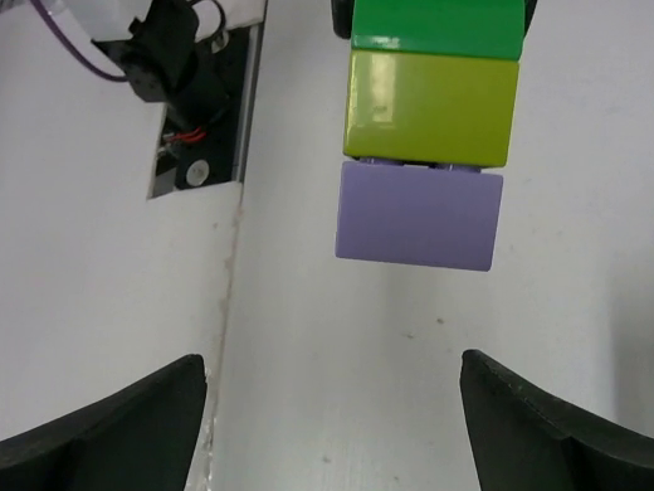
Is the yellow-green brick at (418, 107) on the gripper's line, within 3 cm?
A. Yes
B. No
B

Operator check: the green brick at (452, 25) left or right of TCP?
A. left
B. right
B

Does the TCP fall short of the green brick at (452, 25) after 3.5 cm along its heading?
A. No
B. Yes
A

